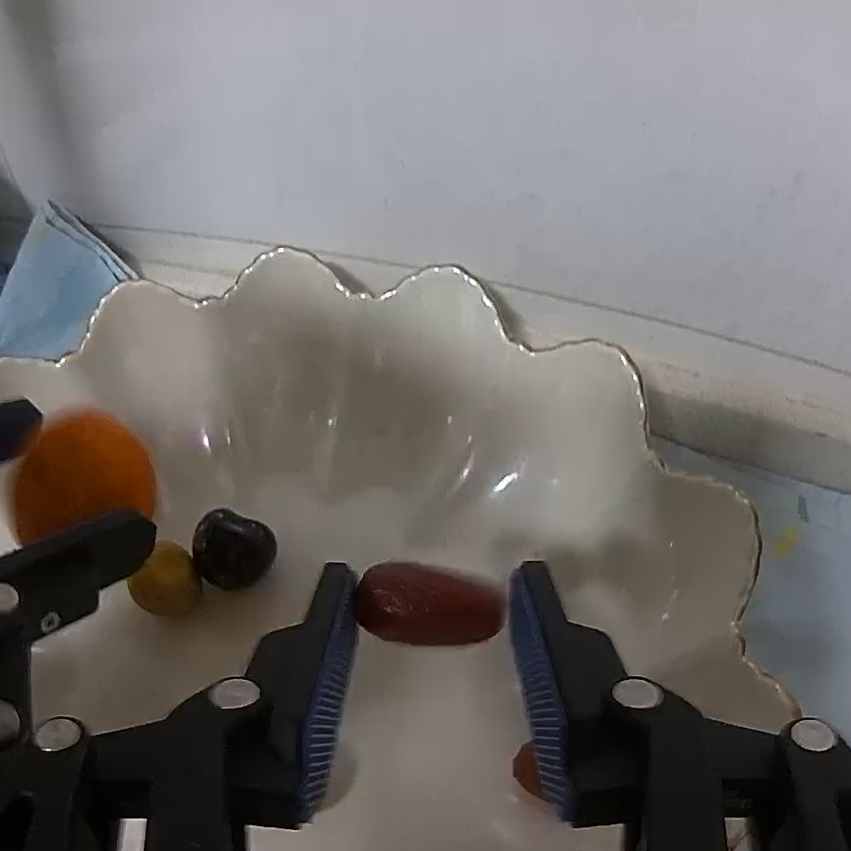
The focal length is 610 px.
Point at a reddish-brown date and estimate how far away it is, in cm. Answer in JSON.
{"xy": [431, 602], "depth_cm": 11.3}
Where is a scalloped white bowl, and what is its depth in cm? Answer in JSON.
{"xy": [623, 389], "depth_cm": 17.7}
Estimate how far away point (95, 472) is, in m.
0.13
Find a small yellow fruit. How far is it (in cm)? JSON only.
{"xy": [165, 577], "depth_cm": 18.1}
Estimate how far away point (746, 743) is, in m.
0.07
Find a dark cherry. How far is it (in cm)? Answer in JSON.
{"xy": [234, 548], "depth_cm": 18.7}
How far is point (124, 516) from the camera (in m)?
0.12
